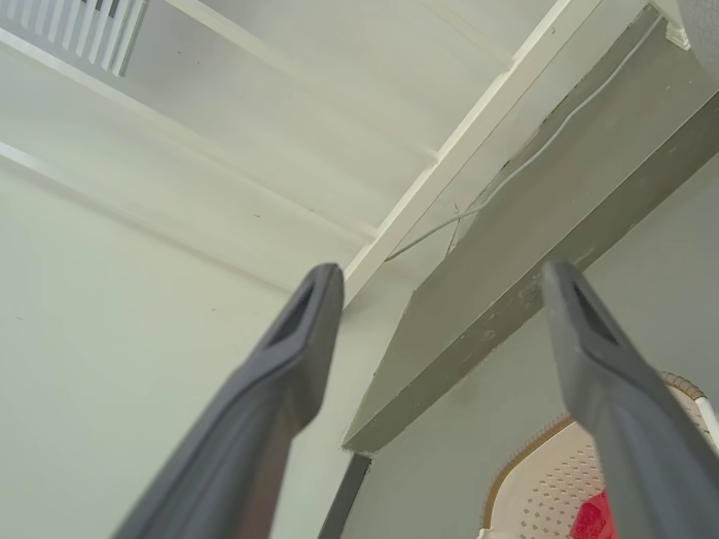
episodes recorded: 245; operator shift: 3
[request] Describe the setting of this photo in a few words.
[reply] Indoors, looking up at a ceiling
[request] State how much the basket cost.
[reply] I can't tell the basket's price from a photo.
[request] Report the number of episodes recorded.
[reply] 245 episodes
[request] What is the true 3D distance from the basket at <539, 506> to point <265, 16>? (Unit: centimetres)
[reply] 89.5
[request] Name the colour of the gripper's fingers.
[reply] Grey
